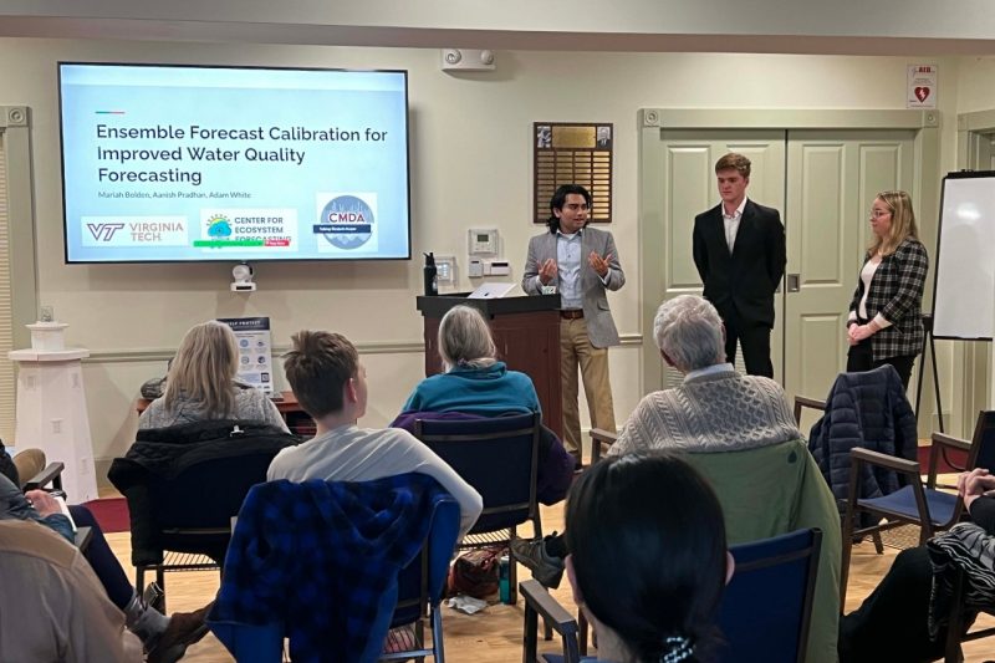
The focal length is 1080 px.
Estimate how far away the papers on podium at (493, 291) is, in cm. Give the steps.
Opposite edges: (472, 291), (516, 289)
Actual size ≈ 22.6 cm
Apparent size = √((516 − 472)² + (291 − 289)²) = 44 px
Distance = focal length × actual size / apparent size = 1080 × 22.6 / 44 = 554.7 cm
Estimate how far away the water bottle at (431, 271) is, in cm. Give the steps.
Opposite edges: (429, 252), (431, 296)
Actual size ≈ 24.5 cm
Apparent size = √((431 − 429)² + (296 − 252)²) = 44 px
Distance = focal length × actual size / apparent size = 1080 × 24.5 / 44 = 601.4 cm
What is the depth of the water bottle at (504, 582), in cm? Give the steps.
Opposite edges: (504, 554), (505, 604)
Actual size ≈ 18.7 cm
Apparent size = √((505 − 504)² + (604 − 554)²) = 50 px
Distance = focal length × actual size / apparent size = 1080 × 18.7 / 50 = 403.9 cm
